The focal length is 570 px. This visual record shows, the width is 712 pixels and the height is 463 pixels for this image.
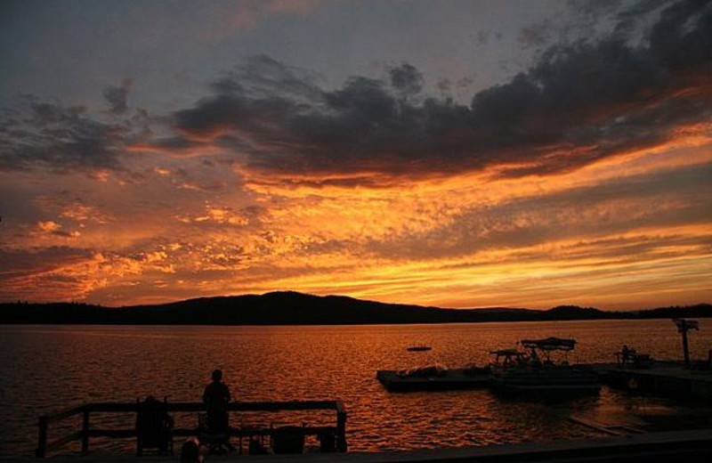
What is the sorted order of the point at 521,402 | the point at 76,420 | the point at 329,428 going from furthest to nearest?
the point at 521,402, the point at 76,420, the point at 329,428

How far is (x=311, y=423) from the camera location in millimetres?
31062

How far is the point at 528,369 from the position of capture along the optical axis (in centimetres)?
4494

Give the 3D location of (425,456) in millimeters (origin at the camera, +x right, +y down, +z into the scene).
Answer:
(977, 3143, 8008)

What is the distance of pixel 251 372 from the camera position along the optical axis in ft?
234

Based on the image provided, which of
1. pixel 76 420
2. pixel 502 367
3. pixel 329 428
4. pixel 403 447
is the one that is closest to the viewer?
pixel 329 428

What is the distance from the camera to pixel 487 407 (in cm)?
3722

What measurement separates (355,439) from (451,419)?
7516 millimetres

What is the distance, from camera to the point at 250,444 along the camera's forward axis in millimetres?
13320

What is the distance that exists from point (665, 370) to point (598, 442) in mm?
41153

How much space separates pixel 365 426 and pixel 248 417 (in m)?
7.07

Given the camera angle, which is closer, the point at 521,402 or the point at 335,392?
the point at 521,402

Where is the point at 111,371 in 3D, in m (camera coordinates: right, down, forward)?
(-29.81, 17.11, 69.88)

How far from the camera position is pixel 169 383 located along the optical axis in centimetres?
5822

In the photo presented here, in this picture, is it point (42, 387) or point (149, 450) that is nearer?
point (149, 450)

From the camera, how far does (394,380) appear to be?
46531mm

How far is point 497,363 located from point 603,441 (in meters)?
46.7

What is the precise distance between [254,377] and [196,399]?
64.5 feet

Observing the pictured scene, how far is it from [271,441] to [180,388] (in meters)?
42.5

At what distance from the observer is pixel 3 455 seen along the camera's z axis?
23250mm

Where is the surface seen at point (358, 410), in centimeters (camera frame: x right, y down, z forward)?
(15, 1179, 3784)

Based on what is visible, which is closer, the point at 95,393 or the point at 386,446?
the point at 386,446

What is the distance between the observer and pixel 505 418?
33.2 metres
